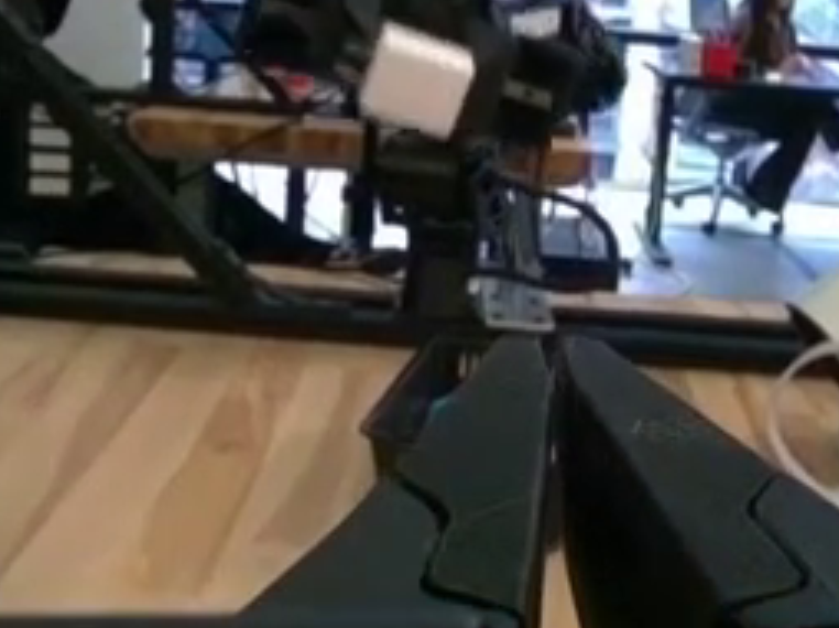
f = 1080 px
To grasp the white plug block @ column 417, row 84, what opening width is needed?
approx. 5.1 cm
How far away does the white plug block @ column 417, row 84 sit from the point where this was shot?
approx. 54.4 cm
